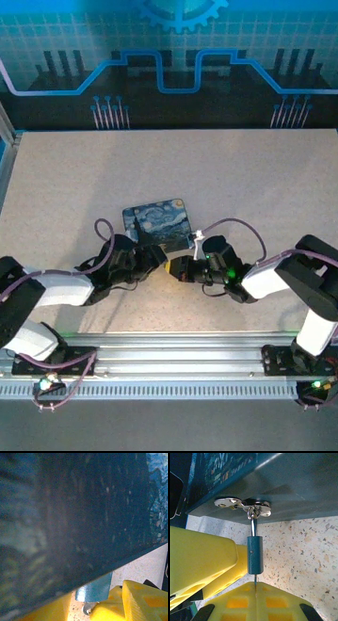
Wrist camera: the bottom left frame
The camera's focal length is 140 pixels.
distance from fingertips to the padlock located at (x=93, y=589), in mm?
roughly 6 mm
